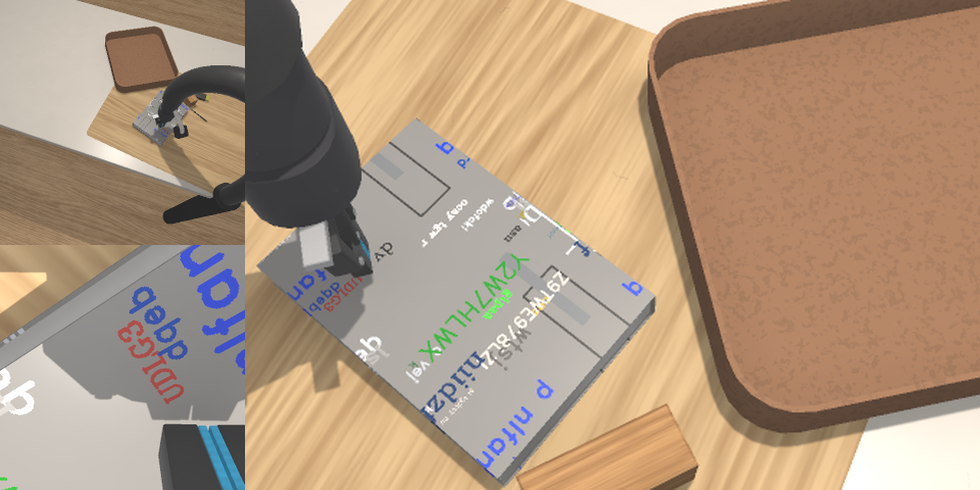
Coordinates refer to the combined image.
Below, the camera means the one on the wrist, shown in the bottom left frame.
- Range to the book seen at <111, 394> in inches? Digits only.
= 3.6
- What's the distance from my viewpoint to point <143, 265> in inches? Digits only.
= 3.5
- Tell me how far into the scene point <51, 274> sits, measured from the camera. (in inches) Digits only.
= 4.0
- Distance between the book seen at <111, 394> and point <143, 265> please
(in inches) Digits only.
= 1.3
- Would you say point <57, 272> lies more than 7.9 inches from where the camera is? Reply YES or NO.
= NO
